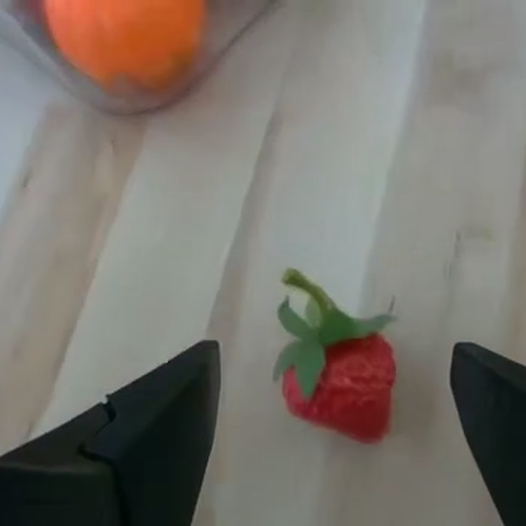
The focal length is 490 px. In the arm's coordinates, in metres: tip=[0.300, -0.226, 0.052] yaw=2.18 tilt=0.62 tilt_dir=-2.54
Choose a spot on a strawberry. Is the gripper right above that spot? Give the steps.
Strawberry: at (337, 363)
Going straight down, the gripper lands at: (332, 369)
Error right in the picture ≈ 0.001 m
Error up in the picture ≈ 0.002 m
Picture right, in the arm's axes = (cos(yaw), sin(yaw)) = (cos(2.18), sin(2.18)) = (-0.572, 0.820)
Picture up, in the arm's axes = (-sin(yaw), cos(yaw)) = (-0.820, -0.572)
Move = error right * picture right + error up * picture up = 0.001 * (-0.572, 0.820) + 0.002 * (-0.820, -0.572) = (-0.002, 0.000) m
Target = tip + move = (0.300, -0.226) + (-0.002, 0.000) = (0.298, -0.226) m
Distance to move = sqrt((-0.002)^2 + 0.000^2) = 0.002 m
Lined up (within 0.02 m)? 0.002 < 0.02, so yes
